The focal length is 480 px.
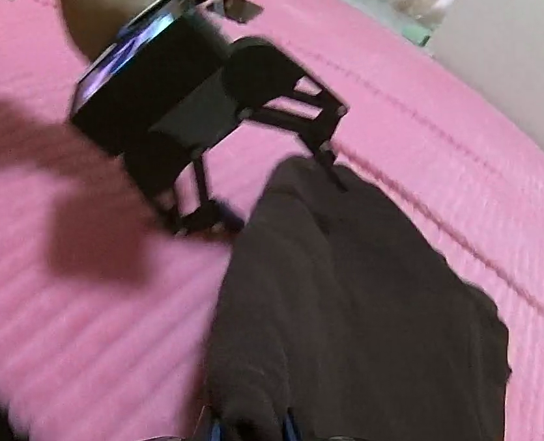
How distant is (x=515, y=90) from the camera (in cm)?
115.9

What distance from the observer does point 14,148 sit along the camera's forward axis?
11.65 inches

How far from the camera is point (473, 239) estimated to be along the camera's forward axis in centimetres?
49.3

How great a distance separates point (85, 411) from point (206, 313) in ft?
0.29

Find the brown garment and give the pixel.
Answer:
(353, 296)

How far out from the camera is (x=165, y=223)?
29.9cm

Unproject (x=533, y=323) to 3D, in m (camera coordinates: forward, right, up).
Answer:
(0.429, 0.262, -0.093)

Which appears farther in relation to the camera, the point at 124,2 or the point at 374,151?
the point at 374,151

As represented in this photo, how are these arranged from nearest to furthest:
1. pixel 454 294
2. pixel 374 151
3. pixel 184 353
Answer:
pixel 184 353
pixel 454 294
pixel 374 151

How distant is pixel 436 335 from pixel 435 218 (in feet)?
0.65

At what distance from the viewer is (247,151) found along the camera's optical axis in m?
0.41

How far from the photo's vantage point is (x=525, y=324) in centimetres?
42.0

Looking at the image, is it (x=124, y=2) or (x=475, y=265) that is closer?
(x=124, y=2)

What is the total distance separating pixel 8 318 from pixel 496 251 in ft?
1.56

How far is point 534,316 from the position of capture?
442 millimetres

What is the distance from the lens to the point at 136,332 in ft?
0.76

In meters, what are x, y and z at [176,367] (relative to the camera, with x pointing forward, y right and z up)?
(0.226, -0.046, -0.071)

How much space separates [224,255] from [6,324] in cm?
13.9
